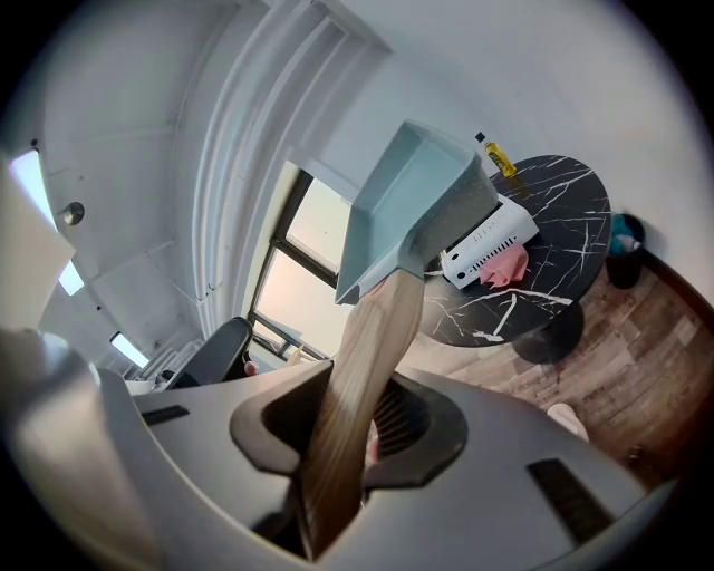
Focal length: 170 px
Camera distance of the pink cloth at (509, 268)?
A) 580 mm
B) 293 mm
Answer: B) 293 mm
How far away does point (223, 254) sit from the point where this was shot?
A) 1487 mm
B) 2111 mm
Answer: A) 1487 mm
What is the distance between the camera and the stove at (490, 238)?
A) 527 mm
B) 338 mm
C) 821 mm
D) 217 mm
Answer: B) 338 mm
